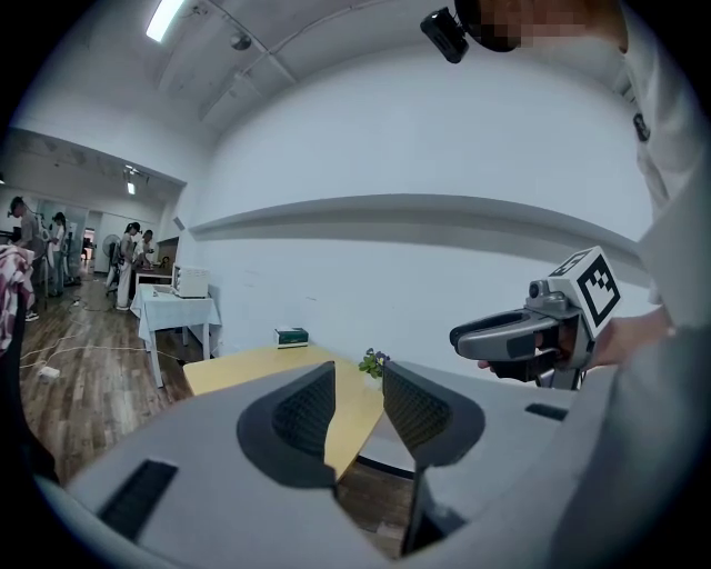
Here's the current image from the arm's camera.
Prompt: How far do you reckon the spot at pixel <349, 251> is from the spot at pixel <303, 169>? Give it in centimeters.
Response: 54.0 centimeters

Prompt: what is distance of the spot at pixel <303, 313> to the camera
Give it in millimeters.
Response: 925 millimeters

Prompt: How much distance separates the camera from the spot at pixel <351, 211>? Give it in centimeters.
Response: 84.4 centimeters

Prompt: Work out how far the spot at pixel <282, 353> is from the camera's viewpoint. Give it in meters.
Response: 0.696 meters

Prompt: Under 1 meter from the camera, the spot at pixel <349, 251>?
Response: yes

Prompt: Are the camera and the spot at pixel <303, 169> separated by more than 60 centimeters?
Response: yes

